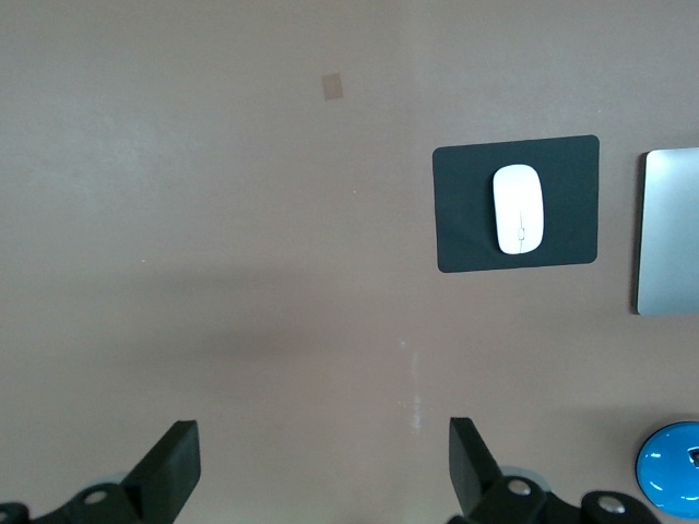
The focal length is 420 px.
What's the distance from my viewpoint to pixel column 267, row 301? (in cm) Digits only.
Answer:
58.4
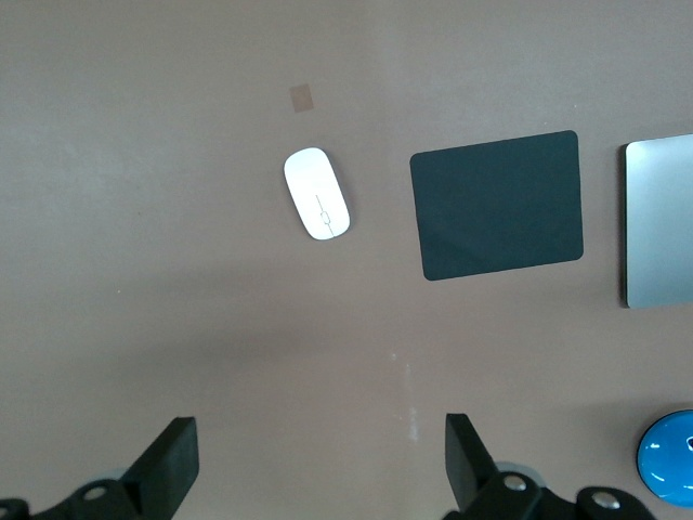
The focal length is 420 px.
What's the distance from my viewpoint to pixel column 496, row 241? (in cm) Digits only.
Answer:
53.3
